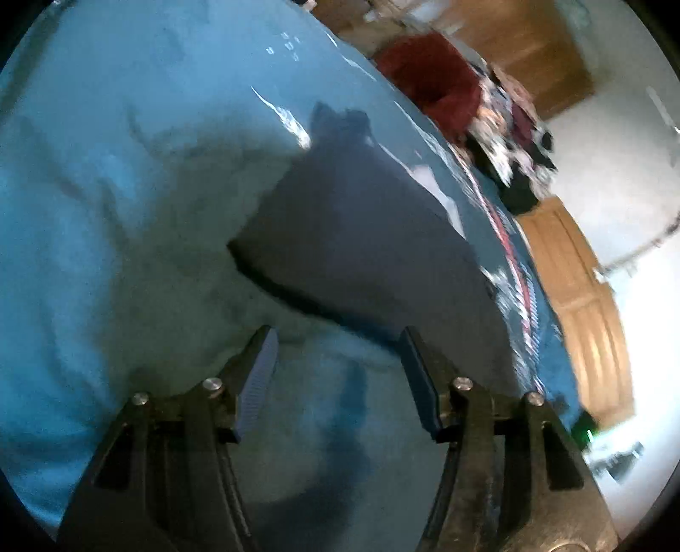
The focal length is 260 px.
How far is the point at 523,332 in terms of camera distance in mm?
555

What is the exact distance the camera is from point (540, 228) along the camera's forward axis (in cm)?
121.9

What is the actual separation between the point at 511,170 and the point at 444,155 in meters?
0.893

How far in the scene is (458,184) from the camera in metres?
0.672

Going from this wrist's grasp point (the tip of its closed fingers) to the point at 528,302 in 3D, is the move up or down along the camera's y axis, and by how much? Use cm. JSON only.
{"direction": "down", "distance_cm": 7.6}

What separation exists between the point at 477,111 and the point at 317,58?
134.6 centimetres

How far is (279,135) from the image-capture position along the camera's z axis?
16.0 cm

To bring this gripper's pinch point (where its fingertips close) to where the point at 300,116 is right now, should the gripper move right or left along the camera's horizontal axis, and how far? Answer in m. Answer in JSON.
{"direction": "left", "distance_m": 0.029}

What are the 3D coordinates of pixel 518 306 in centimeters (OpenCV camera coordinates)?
(49.7, 9.9, 57.9)

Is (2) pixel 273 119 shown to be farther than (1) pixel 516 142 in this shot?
No

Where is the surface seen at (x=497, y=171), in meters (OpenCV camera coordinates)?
(0.941, -0.571, 1.220)

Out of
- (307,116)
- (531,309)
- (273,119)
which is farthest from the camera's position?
(531,309)

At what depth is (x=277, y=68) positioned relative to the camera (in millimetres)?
194

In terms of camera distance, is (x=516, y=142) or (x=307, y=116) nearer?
(x=307, y=116)

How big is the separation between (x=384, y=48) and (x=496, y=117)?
0.828 metres

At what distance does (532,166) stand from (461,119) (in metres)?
0.624

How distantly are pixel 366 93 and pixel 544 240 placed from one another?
142.9cm

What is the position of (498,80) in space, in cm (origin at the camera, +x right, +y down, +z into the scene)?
(111.0, -129.0, 114.8)

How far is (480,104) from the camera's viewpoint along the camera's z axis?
1105 mm

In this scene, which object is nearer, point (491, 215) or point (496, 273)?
point (496, 273)

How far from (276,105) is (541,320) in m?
0.974

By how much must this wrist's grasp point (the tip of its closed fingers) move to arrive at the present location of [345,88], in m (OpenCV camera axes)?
(0.015, -0.294, 0.177)

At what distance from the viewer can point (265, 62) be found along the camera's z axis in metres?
0.183

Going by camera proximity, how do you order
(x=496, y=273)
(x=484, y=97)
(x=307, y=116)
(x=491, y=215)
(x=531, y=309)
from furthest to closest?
(x=484, y=97), (x=491, y=215), (x=531, y=309), (x=496, y=273), (x=307, y=116)

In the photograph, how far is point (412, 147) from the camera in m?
0.431

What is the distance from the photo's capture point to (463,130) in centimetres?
120.9

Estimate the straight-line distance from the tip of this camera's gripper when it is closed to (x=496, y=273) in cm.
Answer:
55.4
